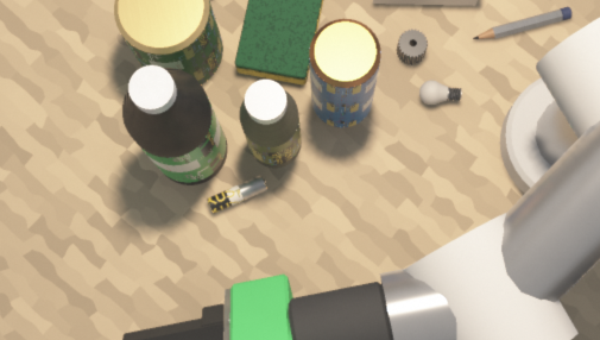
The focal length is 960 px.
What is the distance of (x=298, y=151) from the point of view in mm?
823

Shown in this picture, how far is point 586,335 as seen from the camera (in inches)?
31.26

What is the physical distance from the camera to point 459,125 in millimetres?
831

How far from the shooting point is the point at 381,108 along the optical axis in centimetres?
83.5

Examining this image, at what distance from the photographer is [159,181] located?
82.8 centimetres

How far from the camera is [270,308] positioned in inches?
26.70

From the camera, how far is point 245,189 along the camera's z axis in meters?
0.81

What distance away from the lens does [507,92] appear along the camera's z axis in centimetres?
83.5

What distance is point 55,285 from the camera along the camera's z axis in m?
0.81
